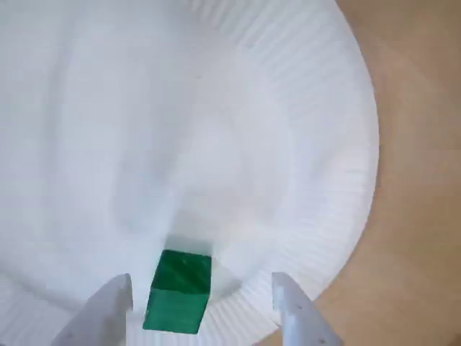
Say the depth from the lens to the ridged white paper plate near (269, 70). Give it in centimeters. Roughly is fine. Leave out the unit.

9

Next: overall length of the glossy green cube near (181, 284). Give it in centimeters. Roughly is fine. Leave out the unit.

3

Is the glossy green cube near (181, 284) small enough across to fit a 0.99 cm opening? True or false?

False

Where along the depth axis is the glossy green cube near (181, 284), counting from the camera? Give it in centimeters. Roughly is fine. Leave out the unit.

11

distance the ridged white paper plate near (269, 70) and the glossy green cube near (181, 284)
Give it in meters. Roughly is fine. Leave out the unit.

0.09

